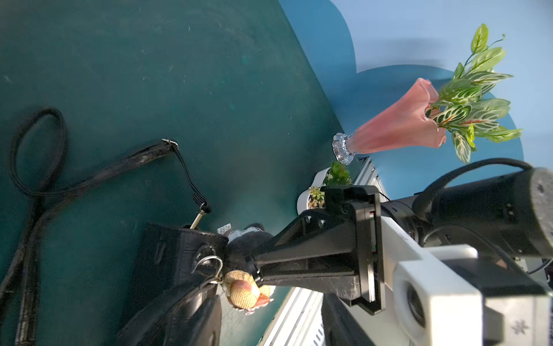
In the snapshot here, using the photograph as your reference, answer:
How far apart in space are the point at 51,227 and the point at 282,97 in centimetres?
41.1

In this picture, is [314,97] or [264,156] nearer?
[264,156]

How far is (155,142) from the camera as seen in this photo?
269 millimetres

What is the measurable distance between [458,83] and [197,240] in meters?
0.49

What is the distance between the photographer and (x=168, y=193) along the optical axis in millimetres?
270

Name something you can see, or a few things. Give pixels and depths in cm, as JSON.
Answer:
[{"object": "straw-hatted doll", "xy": [244, 292], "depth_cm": 14.9}]

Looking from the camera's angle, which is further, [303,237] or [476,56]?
[476,56]

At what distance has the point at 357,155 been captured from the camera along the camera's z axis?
24.46 inches

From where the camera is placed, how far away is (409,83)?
0.48 metres

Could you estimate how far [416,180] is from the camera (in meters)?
0.61

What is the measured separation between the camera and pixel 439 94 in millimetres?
379

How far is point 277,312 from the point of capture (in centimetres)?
34.6

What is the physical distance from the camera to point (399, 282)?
10.0 centimetres

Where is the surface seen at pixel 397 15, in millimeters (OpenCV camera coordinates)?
(274, -343, 427)

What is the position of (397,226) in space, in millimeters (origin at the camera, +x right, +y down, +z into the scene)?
(87, 30, 136)

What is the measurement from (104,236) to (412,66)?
2.167ft

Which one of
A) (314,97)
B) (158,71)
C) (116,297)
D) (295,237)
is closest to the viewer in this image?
(295,237)

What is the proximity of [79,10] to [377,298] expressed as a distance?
0.44 meters
